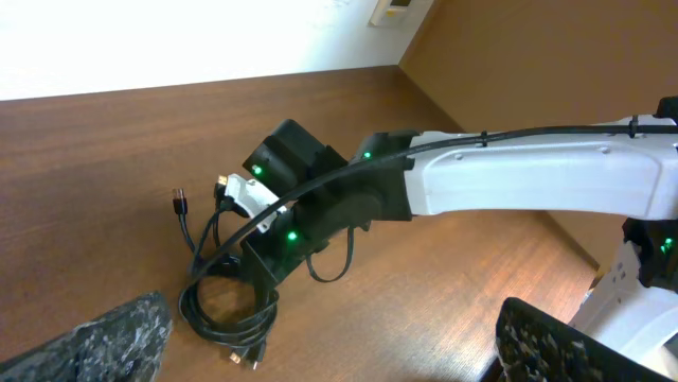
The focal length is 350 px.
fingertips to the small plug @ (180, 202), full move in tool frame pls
20.9cm left, 13.8cm down, 32.6cm forward
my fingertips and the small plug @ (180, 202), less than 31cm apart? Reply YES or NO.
NO
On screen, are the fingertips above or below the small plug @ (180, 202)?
below
